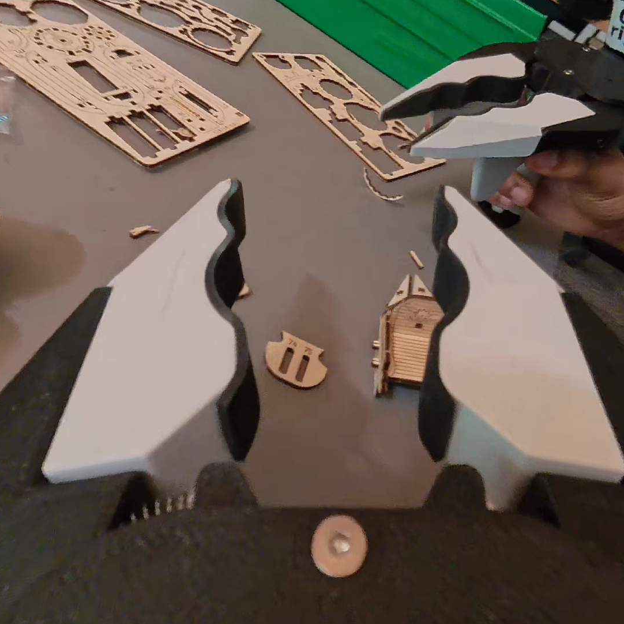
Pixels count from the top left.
The estimated depth of the spot at (x=372, y=22) from the camera is 41.9 centimeters.
Depth comparison of the spot at (x=104, y=116) and the spot at (x=369, y=83): the farther is the spot at (x=369, y=83).
The distance between the lens and the spot at (x=301, y=350) is 20.6 centimeters.
The depth at the spot at (x=414, y=418) is 21.0 centimeters.
Ranking the spot at (x=205, y=55) and the spot at (x=106, y=157) by depth, the farther comes out as the spot at (x=205, y=55).
The direct distance between the spot at (x=369, y=83) and the spot at (x=372, y=22) works out to 6.8 centimeters.
The spot at (x=414, y=418) and the spot at (x=205, y=55) are 30.1 centimeters apart.
